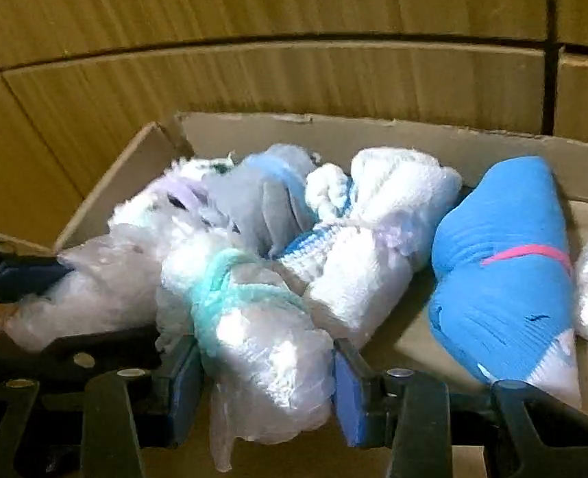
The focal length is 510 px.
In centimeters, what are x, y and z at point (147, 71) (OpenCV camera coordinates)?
(-8.1, -9.3, 26.5)

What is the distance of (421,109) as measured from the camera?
0.221 metres

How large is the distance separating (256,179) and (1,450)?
0.538 feet

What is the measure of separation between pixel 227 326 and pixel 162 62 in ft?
0.586

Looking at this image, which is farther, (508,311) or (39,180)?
(39,180)

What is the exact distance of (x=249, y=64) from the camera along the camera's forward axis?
23.7 centimetres

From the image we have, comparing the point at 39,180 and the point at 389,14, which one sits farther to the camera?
the point at 39,180

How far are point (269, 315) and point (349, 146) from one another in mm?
130

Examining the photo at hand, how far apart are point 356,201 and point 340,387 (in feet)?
0.328

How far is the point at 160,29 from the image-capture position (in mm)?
238

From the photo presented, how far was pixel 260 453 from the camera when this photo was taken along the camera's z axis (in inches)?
7.38

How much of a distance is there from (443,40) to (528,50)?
0.035 m

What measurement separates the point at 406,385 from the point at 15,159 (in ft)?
1.387

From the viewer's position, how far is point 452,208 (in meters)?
0.199

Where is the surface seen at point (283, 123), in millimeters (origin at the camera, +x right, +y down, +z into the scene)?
(-5, -57, 246)

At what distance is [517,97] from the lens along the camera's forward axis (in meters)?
0.195

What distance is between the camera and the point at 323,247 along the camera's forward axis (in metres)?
0.183

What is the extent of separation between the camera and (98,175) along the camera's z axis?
0.370 metres

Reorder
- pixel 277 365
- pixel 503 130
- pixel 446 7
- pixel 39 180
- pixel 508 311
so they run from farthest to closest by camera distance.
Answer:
pixel 39 180 > pixel 503 130 > pixel 446 7 > pixel 508 311 > pixel 277 365

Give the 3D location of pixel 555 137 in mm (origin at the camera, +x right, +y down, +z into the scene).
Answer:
(112, -43, 195)

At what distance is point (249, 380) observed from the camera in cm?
12.4

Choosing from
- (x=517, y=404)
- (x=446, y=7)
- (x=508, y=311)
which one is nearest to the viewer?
(x=517, y=404)

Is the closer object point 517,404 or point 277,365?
point 517,404
